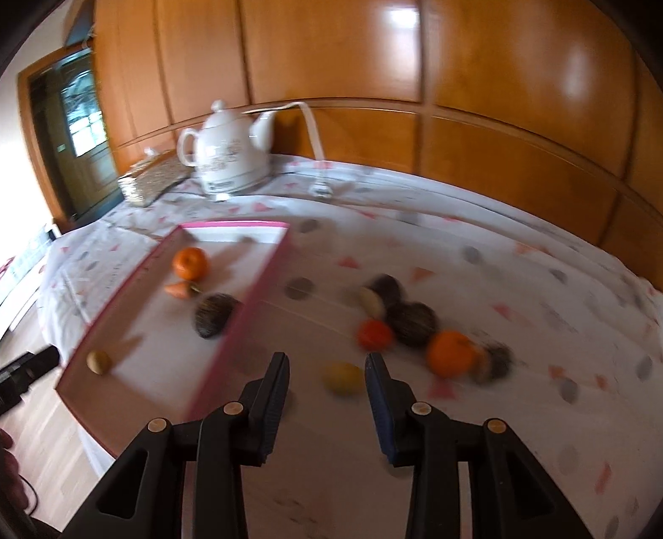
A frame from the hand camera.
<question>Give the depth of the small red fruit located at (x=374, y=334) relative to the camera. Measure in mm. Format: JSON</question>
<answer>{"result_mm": 199}</answer>
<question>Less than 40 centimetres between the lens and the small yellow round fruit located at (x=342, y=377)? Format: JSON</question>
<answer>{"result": true}</answer>
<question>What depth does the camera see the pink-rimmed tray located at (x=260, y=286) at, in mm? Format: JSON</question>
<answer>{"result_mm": 242}</answer>
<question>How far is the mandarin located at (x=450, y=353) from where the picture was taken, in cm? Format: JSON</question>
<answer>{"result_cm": 17.3}</answer>
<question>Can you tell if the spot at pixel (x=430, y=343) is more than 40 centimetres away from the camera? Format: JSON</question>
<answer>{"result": false}</answer>
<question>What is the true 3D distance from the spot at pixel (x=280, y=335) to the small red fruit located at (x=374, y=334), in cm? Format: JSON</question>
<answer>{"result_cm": 8.3}</answer>
